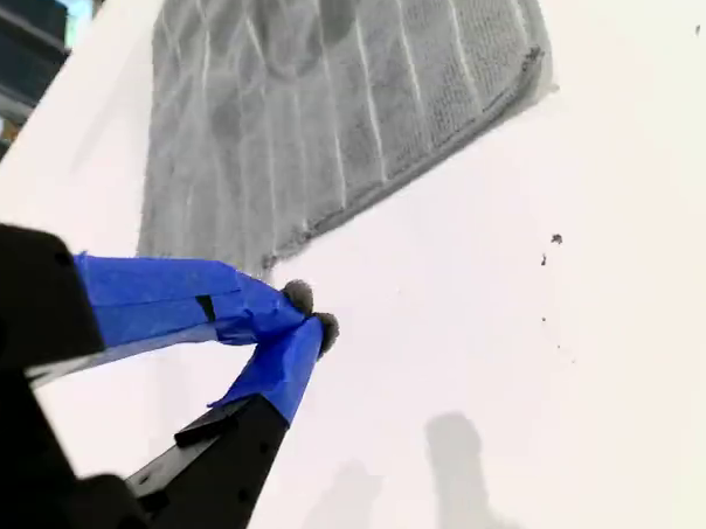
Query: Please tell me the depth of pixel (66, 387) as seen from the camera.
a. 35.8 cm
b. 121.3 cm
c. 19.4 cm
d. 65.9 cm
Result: a
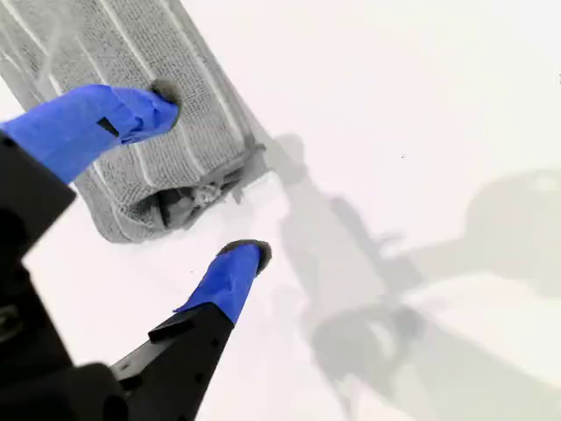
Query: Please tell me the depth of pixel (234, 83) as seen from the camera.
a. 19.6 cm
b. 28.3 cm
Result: a
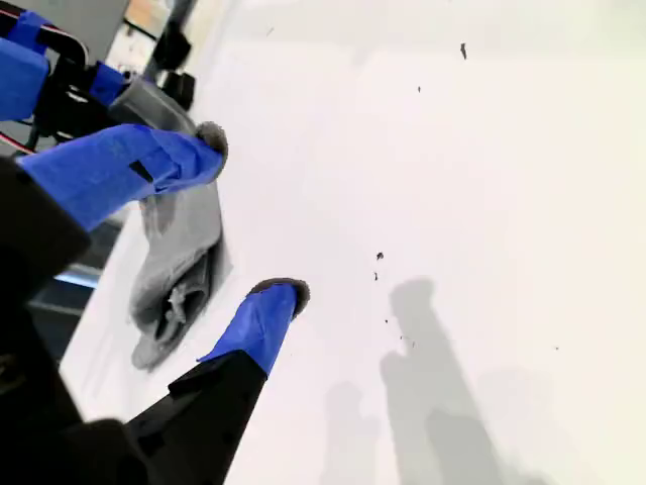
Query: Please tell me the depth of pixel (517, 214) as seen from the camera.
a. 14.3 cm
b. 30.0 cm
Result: a
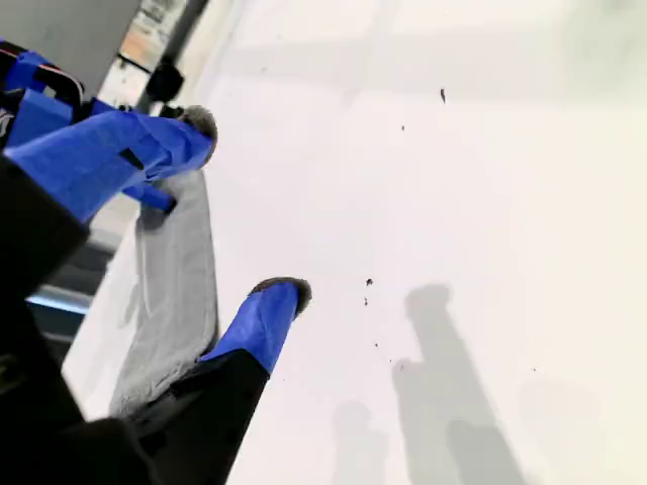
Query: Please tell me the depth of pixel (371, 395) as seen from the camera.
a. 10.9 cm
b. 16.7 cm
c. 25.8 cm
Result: b
